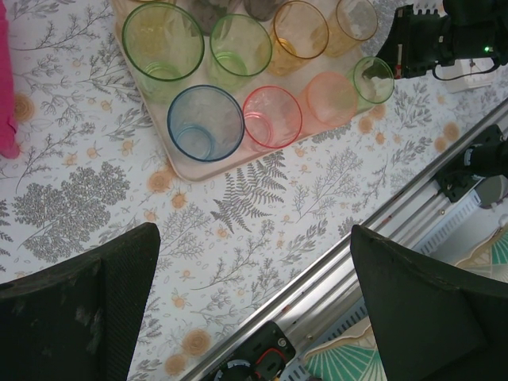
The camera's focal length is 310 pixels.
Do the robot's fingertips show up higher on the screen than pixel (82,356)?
Yes
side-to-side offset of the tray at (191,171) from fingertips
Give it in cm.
Left by 9.2 cm
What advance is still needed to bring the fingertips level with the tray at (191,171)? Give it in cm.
Approx. 23.7 cm
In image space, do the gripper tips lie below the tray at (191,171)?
Yes
